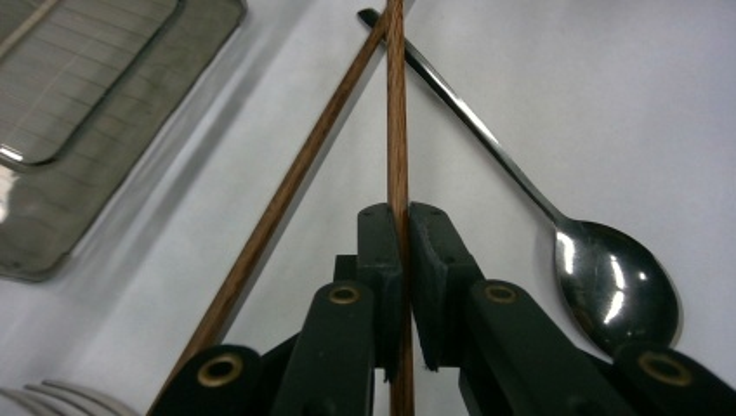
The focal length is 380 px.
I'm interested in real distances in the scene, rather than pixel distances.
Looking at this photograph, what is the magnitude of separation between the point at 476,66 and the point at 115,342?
0.592 feet

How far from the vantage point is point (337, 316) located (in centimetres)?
6.4

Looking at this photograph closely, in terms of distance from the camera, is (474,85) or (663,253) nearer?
(663,253)

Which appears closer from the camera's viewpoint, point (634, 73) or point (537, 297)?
point (537, 297)

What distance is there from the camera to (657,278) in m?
0.127

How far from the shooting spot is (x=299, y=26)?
18.0cm

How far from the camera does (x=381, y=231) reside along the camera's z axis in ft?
0.294

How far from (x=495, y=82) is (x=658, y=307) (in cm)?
10.7

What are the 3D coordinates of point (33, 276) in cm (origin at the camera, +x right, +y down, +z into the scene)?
(-11.6, 2.4, 13.0)

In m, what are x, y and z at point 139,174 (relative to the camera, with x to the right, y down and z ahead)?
(-0.093, -0.014, 0.152)

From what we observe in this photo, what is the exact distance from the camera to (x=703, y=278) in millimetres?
134

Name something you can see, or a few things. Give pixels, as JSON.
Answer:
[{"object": "thin wooden chopstick", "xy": [396, 104]}]

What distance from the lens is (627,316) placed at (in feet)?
0.405

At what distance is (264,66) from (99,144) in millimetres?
75

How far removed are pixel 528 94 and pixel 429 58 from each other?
0.154 ft

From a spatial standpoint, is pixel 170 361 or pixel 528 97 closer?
pixel 170 361

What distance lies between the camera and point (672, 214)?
0.143 m

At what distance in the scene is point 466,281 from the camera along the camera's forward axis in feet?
0.235
